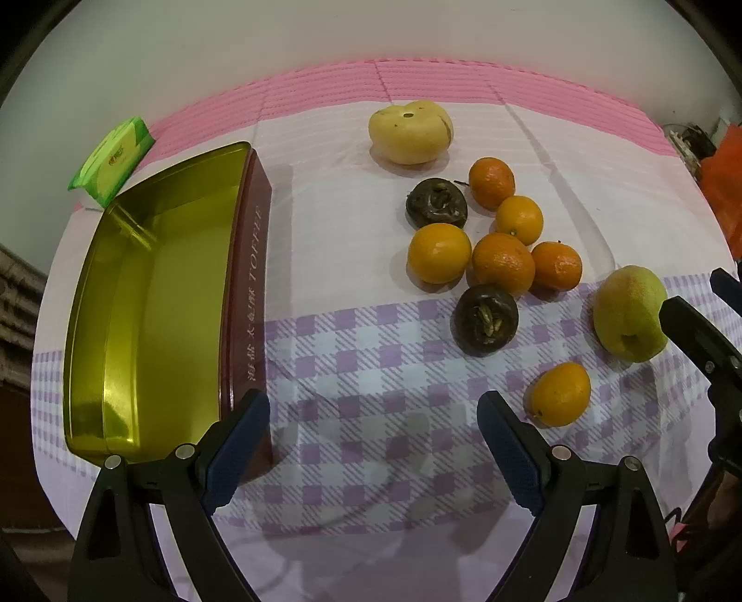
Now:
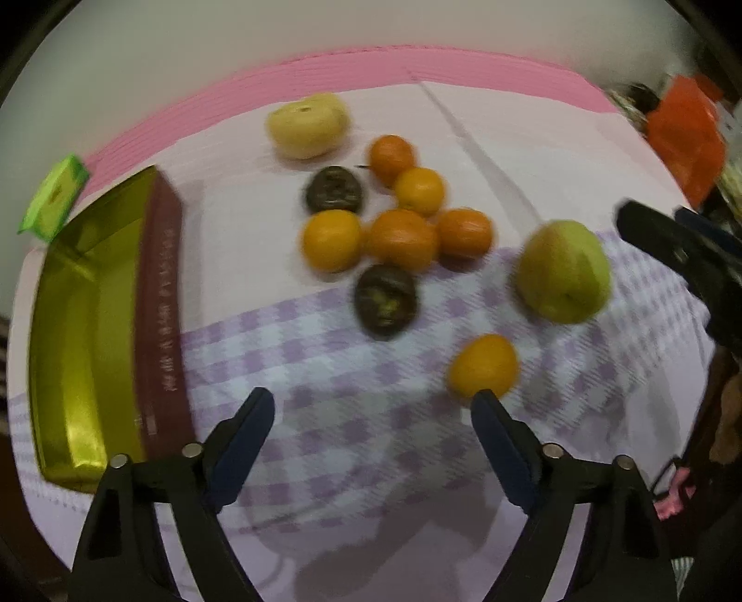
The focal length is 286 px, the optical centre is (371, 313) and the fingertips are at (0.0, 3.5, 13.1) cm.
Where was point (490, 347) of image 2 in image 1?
[572, 375]
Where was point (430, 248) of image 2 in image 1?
[530, 276]
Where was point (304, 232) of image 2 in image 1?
[412, 240]
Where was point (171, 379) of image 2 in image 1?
[252, 368]
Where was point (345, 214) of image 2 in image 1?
[456, 229]
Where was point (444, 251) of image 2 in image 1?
[536, 279]
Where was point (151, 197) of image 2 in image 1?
[245, 174]
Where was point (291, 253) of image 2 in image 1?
[391, 257]
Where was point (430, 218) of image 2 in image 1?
[529, 246]
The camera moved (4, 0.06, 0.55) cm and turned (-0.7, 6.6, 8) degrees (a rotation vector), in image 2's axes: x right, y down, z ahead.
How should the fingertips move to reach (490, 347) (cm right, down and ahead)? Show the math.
In image 1: (572, 375)
Lens distortion: too large to triangulate
Estimated depth ≈ 13.6 cm
Right of the camera ≈ 6.1 cm
Down from the camera ≈ 1.7 cm
From the fingertips = (right, down, depth) - fingertips = (6.1, 1.7, 13.6) - (0.0, 3.5, 13.1) = (6.1, -1.8, 0.5) cm
Would closing now pinch that exact spot? no
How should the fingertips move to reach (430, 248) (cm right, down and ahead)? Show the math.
In image 1: (530, 276)
Lens distortion: too large to triangulate
Estimated depth ≈ 15.8 cm
Right of the camera ≈ 3.4 cm
Down from the camera ≈ -3.7 cm
From the fingertips = (right, down, depth) - fingertips = (3.4, -3.7, 15.8) - (0.0, 3.5, 13.1) = (3.4, -7.2, 2.7) cm
Would closing now pinch that exact spot? no
